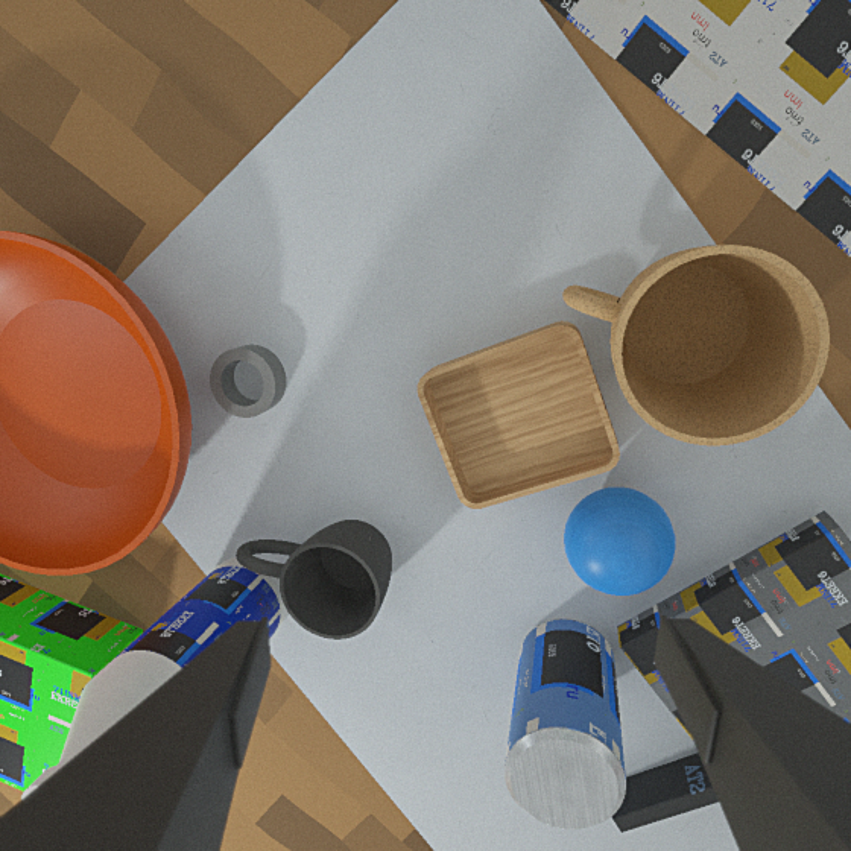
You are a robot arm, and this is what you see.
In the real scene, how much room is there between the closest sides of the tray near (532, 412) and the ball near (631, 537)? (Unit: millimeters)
10
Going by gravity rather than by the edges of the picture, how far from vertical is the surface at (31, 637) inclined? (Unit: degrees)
0
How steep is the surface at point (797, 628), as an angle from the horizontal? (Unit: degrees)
0
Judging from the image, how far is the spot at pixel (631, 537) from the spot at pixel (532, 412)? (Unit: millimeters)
102
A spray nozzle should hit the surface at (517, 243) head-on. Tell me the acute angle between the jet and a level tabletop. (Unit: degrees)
90
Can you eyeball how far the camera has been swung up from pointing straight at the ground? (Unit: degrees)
19
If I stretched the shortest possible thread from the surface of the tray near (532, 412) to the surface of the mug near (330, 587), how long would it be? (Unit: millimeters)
67
